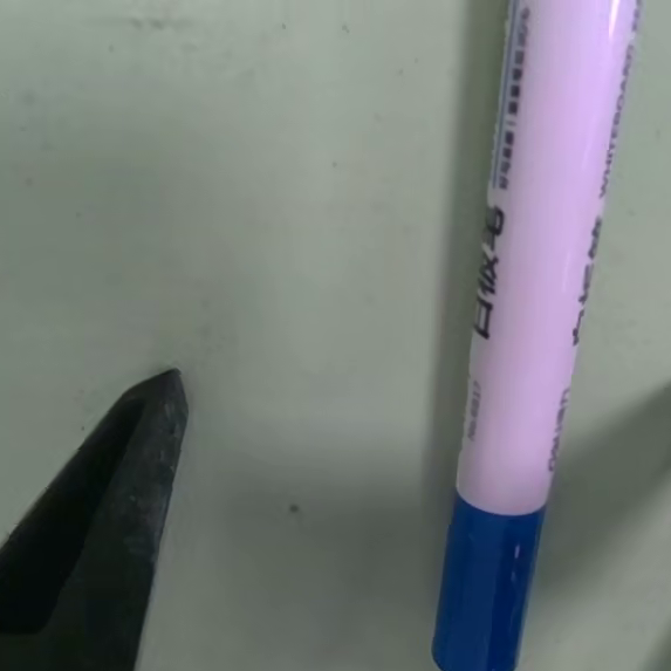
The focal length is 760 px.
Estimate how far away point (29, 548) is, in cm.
8.4
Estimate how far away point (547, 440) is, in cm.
11.4
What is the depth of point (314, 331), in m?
0.119
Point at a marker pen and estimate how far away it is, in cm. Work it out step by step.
Location: (531, 293)
Edges: (474, 333), (576, 345)
Size in pixels = √((576 - 474)² + (345 - 333)²) = 103 px
Actual size ≈ 1.5 cm
Distance from the camera = focal length · actual size / size in pixels = 760 · 1.5 / 103 = 11.1 cm
